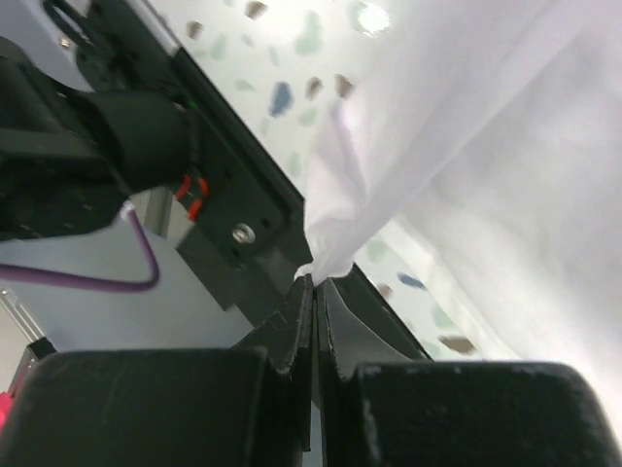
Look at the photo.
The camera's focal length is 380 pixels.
1. What's farther from the viewpoint: the spot at (x=456, y=241) or the spot at (x=214, y=69)?
A) the spot at (x=456, y=241) B) the spot at (x=214, y=69)
B
2. Which is the more faraway one, the spot at (x=605, y=431) or the spot at (x=229, y=175)?
A) the spot at (x=229, y=175) B) the spot at (x=605, y=431)
A
3. Which of these two is further from the camera: the spot at (x=44, y=121), the spot at (x=275, y=159)?
A) the spot at (x=44, y=121) B) the spot at (x=275, y=159)
B
4. how far the spot at (x=214, y=69) from the spot at (x=456, y=241)
A) 76.3 cm B) 36.8 cm C) 158.2 cm D) 17.7 cm
D
5. distance from camera to the spot at (x=141, y=258)?
A) 63.0 cm B) 35.4 cm
B
